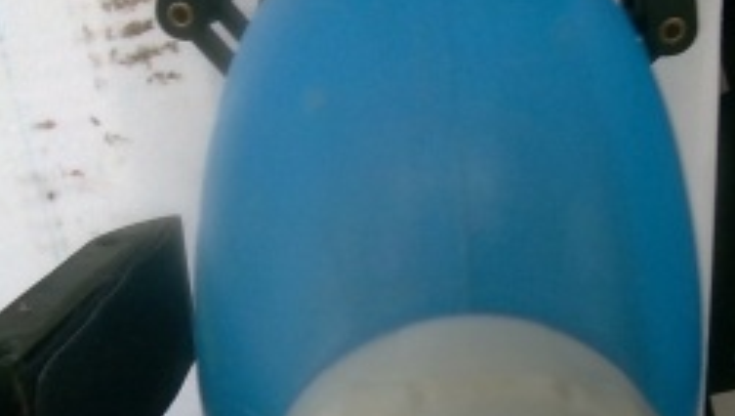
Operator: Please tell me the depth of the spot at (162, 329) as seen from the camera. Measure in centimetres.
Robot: 9.1 cm
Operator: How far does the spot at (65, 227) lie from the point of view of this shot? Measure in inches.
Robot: 11.8 in
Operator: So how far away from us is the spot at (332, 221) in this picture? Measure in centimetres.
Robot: 8.9 cm
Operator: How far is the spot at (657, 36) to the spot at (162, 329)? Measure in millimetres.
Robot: 103 mm
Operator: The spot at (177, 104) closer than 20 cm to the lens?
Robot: nope
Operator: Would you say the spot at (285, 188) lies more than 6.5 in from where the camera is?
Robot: nope
